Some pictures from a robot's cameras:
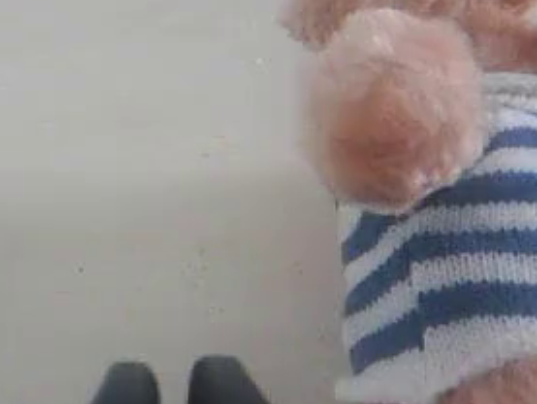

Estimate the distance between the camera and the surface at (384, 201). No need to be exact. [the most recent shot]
0.24 m.
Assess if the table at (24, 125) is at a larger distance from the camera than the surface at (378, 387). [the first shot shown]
Yep.
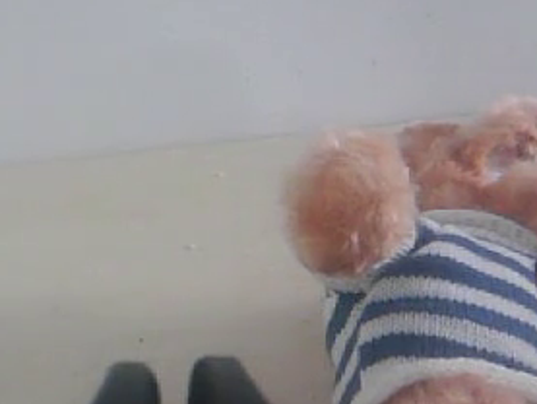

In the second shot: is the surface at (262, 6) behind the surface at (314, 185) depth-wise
Yep.
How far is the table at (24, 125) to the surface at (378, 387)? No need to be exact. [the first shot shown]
0.34 m.
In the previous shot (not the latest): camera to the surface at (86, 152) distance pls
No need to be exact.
0.51 m.
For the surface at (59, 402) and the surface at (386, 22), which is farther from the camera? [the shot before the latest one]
The surface at (59, 402).
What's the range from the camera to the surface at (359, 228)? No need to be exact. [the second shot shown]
0.33 m.
